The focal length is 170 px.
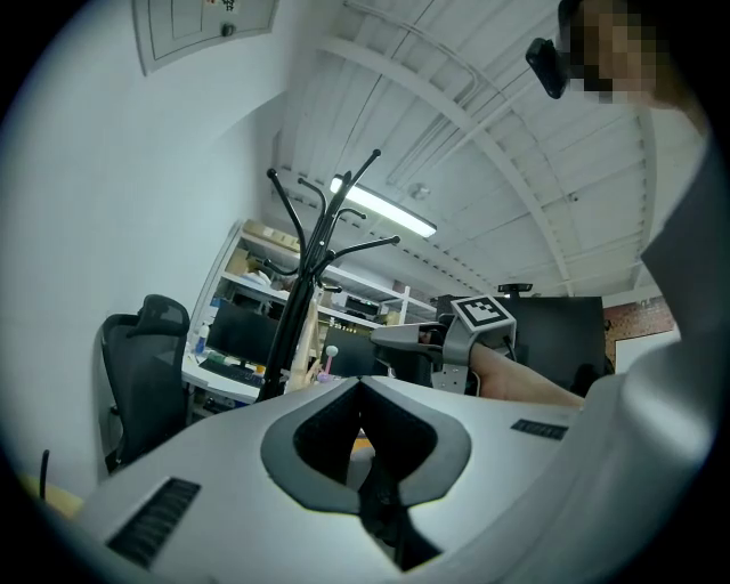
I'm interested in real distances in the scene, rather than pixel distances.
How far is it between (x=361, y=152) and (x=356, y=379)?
2005 mm

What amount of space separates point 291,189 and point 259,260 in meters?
1.05

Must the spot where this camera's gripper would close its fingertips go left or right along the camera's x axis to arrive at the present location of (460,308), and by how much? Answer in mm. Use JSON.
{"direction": "right", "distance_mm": 123}

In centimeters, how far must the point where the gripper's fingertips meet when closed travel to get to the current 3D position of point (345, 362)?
134.2

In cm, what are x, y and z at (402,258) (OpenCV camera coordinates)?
(72.6, -51.9, 297.6)

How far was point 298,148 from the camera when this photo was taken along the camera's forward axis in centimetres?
155.0

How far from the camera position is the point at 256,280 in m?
1.49

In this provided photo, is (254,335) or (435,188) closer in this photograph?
(254,335)

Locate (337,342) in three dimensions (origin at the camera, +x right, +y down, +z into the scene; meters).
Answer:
(-0.191, 0.441, 1.328)

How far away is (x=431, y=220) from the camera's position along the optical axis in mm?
2163

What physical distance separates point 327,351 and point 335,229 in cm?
195.6

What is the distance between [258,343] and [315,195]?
78.71 inches

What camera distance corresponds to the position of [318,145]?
58.51 inches

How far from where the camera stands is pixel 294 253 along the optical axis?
161.6 cm

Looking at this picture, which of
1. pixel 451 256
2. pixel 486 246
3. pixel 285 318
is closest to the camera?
pixel 285 318

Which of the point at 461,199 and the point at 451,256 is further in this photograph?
the point at 451,256

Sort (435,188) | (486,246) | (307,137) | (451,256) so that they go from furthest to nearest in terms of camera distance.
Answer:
(451,256)
(486,246)
(435,188)
(307,137)

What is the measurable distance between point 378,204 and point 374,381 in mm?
1706

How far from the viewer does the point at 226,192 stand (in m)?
1.08

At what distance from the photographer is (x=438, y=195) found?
1.75 meters

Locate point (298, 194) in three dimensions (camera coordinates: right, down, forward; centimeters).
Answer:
(-91.8, -136.7, 226.5)

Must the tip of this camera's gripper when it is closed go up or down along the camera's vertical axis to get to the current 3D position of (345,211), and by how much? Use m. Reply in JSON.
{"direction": "up", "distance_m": 0.304}

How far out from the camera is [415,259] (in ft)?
10.12

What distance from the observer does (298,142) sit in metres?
1.47

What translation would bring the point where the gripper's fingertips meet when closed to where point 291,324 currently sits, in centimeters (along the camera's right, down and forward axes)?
(-16.2, 2.9, 25.2)

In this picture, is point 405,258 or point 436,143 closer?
point 436,143

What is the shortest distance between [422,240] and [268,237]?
2232 mm
